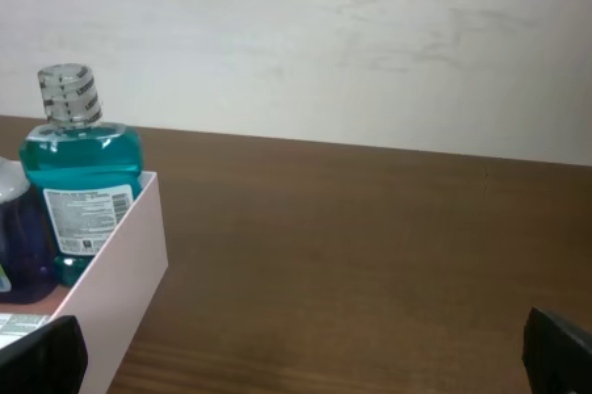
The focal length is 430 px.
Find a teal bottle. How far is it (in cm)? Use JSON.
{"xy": [80, 155], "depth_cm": 28.0}
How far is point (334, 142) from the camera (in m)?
0.633
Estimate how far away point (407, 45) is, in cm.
55.6
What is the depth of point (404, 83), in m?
0.581
